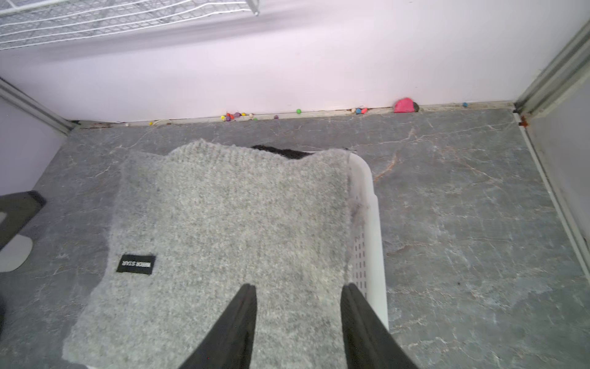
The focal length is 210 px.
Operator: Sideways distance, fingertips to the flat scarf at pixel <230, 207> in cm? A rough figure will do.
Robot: left 7 centimetres
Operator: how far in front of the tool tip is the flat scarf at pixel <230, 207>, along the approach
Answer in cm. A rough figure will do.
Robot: 13 centimetres
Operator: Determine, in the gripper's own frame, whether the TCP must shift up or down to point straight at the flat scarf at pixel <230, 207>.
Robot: down
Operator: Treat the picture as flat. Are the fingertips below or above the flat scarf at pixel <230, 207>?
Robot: below
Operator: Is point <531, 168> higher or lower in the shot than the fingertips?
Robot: higher
